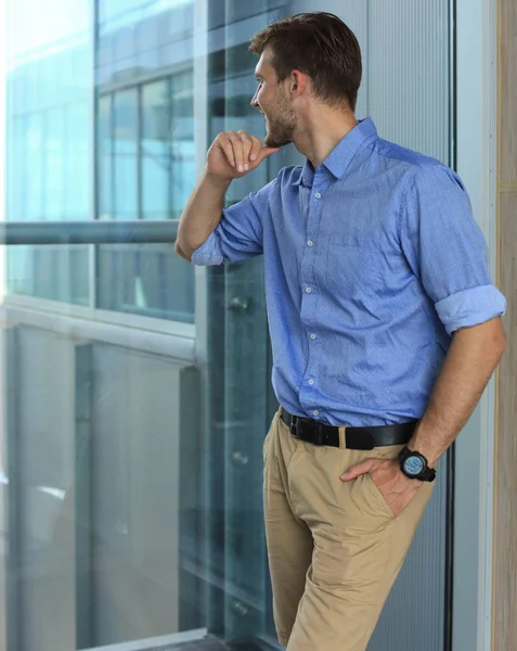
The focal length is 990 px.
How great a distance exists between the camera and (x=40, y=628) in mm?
2473

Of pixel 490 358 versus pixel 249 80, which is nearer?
pixel 490 358

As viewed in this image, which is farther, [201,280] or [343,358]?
[201,280]

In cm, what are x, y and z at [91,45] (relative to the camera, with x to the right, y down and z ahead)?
(-41, -68, 240)

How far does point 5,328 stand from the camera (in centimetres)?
238

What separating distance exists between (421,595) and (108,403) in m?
0.92

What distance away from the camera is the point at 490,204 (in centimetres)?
228

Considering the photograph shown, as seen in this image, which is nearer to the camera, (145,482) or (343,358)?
(343,358)

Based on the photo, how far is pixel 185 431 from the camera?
2.59 metres

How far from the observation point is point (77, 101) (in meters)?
2.40

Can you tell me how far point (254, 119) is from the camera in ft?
8.50

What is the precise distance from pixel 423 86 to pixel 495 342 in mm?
907

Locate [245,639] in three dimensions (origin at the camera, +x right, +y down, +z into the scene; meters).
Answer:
(-0.04, 0.85, 2.68)

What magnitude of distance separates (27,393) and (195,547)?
615 mm

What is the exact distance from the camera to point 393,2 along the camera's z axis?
2416mm

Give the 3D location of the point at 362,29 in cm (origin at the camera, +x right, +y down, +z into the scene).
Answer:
(26, -74, 247)

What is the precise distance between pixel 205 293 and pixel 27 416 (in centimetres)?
55

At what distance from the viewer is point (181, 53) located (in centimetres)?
247

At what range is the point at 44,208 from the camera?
239cm

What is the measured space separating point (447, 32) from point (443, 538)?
3.99 feet

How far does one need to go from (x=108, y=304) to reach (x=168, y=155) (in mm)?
404
